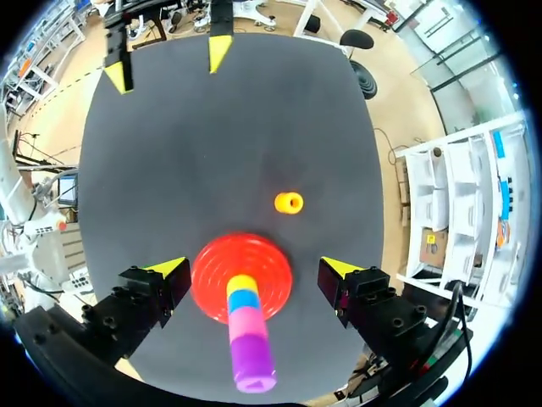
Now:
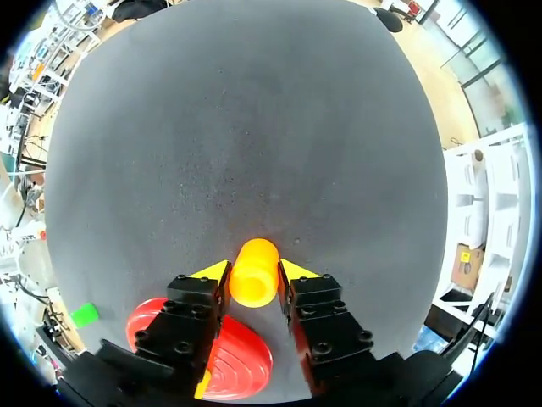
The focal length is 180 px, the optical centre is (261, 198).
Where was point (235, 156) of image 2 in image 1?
[271, 156]
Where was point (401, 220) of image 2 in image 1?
[348, 186]
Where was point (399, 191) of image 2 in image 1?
[346, 173]
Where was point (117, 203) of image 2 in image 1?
[195, 180]
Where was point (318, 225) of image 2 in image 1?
[309, 187]
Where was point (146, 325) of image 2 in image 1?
[220, 254]
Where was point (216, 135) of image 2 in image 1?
[261, 145]
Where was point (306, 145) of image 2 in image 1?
[302, 152]
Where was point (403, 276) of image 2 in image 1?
[355, 216]
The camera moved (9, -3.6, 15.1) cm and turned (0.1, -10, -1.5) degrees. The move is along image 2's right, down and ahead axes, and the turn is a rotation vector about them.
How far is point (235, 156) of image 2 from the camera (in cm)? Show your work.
Same point in image 1: (271, 156)
Lens distortion: small
Without the rotation = (271, 156) rotated by (-0.1, 10, 1.5) degrees = (304, 156)
Shift in x = 304 − 235 = 69 px
Pixels from centre = 304 − 261 = 43 px
Depth = (focal length × move right − pixels from centre × move ahead) / shift = (180 × 9 − 43 × 15.1) / 69 = (1620 − 649.3) / 69 = 970.7 / 69 = 14.1 cm
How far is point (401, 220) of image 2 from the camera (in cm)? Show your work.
Same point in image 1: (348, 186)
Lens distortion: too large to triangulate
Estimated depth ≈ 12.4 cm
